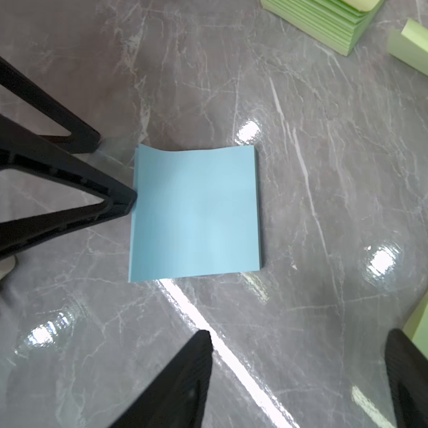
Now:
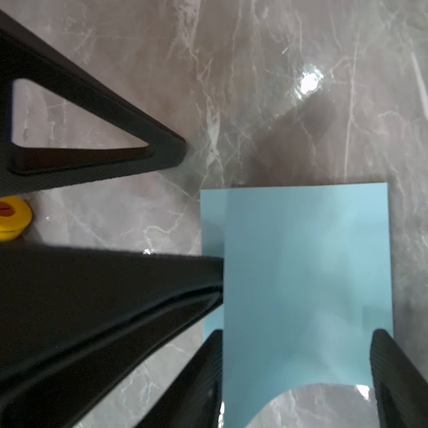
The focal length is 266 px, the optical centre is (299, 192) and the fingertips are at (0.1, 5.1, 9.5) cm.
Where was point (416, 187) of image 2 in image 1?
[273, 150]
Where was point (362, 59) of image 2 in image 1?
[242, 79]
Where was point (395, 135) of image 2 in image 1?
[261, 121]
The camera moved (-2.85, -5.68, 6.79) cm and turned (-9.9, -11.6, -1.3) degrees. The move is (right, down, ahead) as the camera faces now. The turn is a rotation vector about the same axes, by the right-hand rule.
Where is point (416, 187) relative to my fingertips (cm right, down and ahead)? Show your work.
Match in image 1: (273, 150)
Lens distortion: small
Corrected for the turn = (273, 150) rotated by (9.9, 11.6, 1.3) degrees = (329, 101)
Disparity in x = 329 − 416 = -87 px
Pixels from centre = 329 − 299 = 30 px
Depth = (focal length × move right − pixels from centre × move ahead) ÷ disparity = (266 × (-2.85) − 30 × 6.79) ÷ (-87) = (-758.1 − 203.7) ÷ (-87) = -961.8 ÷ (-87) = 11.1 cm
Right of the camera = (x − centre x) × depth ÷ focal length = (416 − 299) × 11.1 ÷ 266 = 4.9 cm
Down from the camera = (y − centre y) × depth ÷ focal length = (187 − 192) × 11.1 ÷ 266 = -0.2 cm
From the fingertips = (right, down, depth) − fingertips = (4.9, -0.2, 11.1) − (0.1, 5.1, 9.5) = (4.8, -5.3, 1.6) cm
Would the fingertips close on that exact spot? no
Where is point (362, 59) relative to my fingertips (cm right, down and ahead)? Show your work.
Match in image 1: (242, 79)
Lens distortion: small
Corrected for the turn = (242, 79) rotated by (9.9, 11.6, 1.3) degrees = (297, 22)
Disparity in x = 297 − 362 = -65 px
Pixels from centre = 297 − 299 = -2 px
Depth = (focal length × move right − pixels from centre × move ahead) ÷ disparity = (266 × (-2.85) − (-2) × 6.79) ÷ (-65) = (-758.1 − (-13.58)) ÷ (-65) = -744.52 ÷ (-65) = 11.5 cm
Right of the camera ≈ 2.7 cm
Down from the camera ≈ -5.3 cm
From the fingertips = (right, down, depth) − fingertips = (2.7, -5.3, 11.5) − (0.1, 5.1, 9.5) = (2.6, -10.4, 2.0) cm
Would the fingertips close on that exact spot? no
